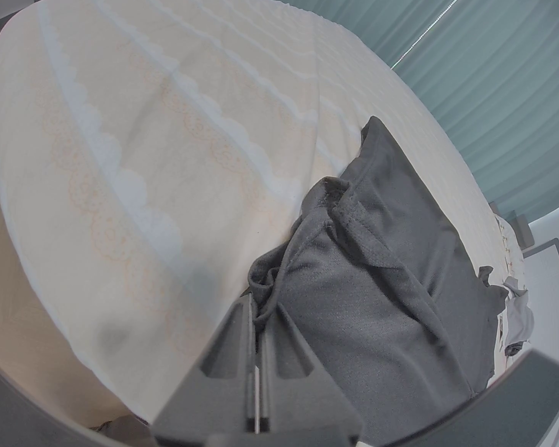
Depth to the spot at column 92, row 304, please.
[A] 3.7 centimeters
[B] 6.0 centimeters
B
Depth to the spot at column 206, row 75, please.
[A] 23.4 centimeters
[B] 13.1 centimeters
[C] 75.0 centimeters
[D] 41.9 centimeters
B
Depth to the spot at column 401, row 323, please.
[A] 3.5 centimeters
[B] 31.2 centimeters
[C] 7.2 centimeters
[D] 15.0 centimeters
D
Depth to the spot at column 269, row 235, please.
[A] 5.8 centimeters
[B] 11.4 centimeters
B
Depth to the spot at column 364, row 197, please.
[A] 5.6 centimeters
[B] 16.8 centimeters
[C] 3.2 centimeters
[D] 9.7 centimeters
B
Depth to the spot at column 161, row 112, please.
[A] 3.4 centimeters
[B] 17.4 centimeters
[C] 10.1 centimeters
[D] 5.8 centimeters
C
